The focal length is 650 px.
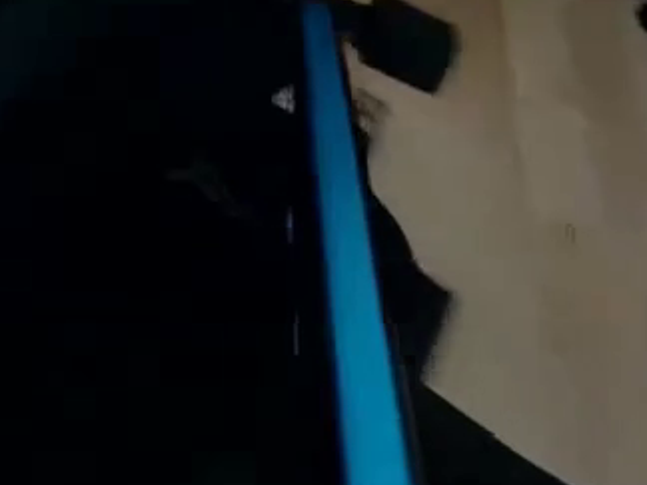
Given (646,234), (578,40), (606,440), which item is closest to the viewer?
(606,440)

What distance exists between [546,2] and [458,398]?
1.162 ft

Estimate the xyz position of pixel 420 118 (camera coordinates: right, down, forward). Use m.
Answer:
(0.060, -0.078, 0.425)

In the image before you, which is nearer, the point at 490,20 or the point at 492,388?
the point at 492,388

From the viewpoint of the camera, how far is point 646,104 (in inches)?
18.25

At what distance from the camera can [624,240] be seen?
38.5 cm

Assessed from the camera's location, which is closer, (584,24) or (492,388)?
(492,388)

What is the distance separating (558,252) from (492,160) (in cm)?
7.2

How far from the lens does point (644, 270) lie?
374mm

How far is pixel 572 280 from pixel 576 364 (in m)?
0.051

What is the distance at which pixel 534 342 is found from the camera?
33.5cm

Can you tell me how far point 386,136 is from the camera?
411 mm

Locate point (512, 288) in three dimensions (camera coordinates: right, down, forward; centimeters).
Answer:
(9.9, 2.5, 35.3)

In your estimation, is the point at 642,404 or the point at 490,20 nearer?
the point at 642,404

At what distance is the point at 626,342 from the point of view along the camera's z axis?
344mm

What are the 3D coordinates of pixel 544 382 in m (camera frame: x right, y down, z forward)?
(0.107, 0.069, 0.323)

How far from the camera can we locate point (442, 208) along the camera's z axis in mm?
380

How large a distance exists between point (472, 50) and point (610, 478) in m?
0.299

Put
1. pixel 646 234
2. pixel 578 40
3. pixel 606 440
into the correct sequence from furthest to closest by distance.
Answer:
1. pixel 578 40
2. pixel 646 234
3. pixel 606 440

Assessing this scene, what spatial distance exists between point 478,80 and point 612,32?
0.134 meters

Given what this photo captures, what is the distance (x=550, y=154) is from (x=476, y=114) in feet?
0.172

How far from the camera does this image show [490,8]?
51.1cm

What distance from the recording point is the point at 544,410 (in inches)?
12.36
